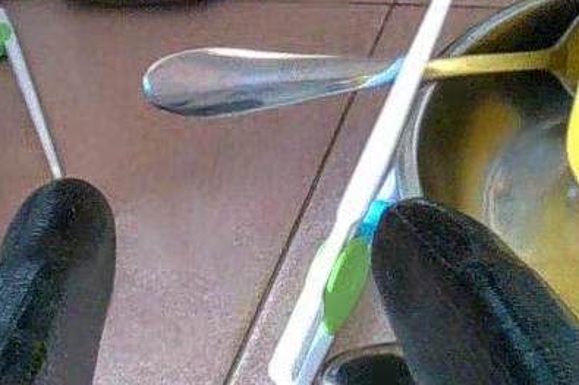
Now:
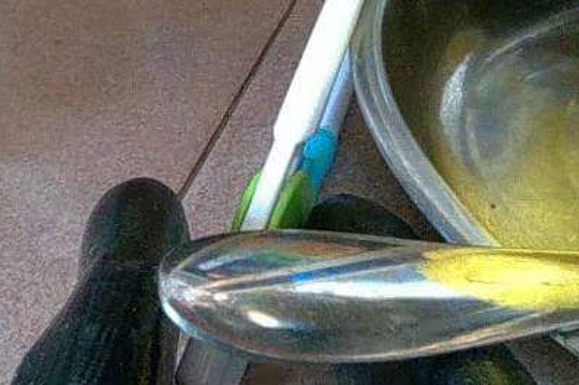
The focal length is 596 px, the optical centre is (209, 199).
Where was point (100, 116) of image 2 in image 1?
[217, 191]
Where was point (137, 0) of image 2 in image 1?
hidden
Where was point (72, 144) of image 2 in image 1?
[200, 214]
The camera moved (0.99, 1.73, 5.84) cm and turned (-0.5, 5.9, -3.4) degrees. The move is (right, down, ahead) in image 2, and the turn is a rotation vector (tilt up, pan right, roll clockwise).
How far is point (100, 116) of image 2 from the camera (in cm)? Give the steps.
In image 1: (217, 191)
Lens distortion: small
Corrected for the turn = (217, 191) rotated by (0.5, -5.9, 3.4) degrees = (156, 184)
Disparity in y = 184 - 116 = 68 px
Pixels from centre = 184 - 199 = -15 px
Depth = (focal length · move down - pixels from centre · move ahead) / disparity = (596 · 1.73 - (-15) · 5.84) / 68 = (1031.08 - (-87.6)) / 68 = 1118.68 / 68 = 16.5 cm
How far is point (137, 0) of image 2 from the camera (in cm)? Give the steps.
In image 1: hidden, so can't triangulate
Depth ≈ 19.3 cm
